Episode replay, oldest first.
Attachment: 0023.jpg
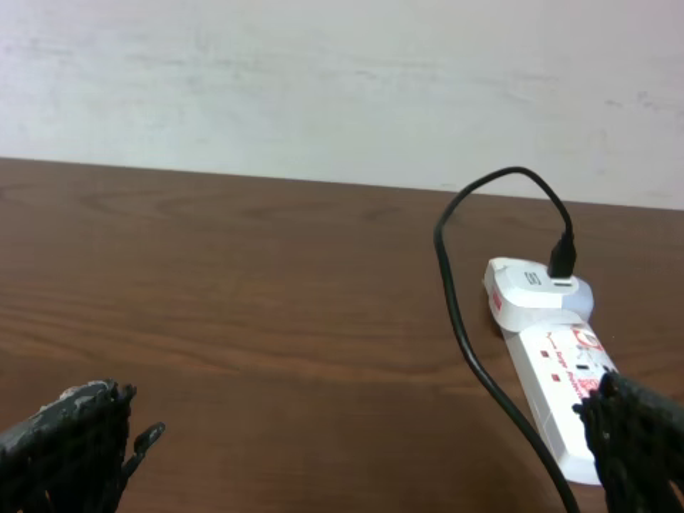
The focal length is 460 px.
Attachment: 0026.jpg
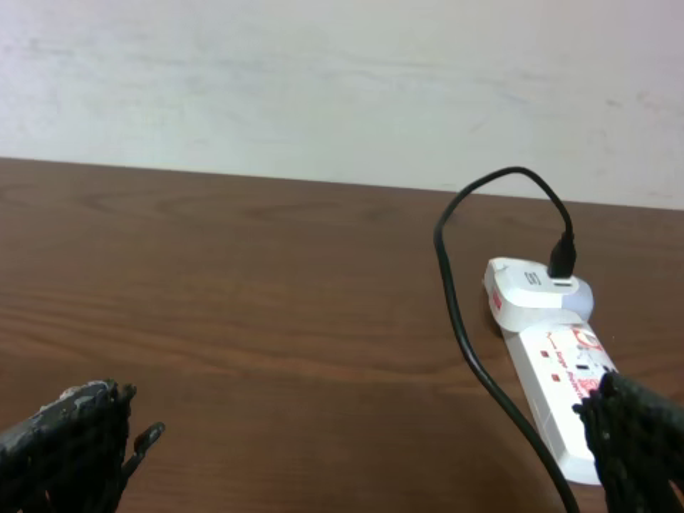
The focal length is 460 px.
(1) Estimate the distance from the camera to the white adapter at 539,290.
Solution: Roughly 32.9 centimetres.
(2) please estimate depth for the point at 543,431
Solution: 28.1 centimetres, roughly.
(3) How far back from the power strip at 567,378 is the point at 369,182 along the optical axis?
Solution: Roughly 31.2 centimetres farther from the camera.
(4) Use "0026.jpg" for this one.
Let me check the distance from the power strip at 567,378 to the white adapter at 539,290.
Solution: I'd say 6.4 centimetres.
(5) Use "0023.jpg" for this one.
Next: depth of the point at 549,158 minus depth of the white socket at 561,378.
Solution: I'd say 28.2 centimetres.
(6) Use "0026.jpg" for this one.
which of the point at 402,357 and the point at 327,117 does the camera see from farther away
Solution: It's the point at 327,117.
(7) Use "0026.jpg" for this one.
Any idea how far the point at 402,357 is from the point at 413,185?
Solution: Around 32.2 centimetres.
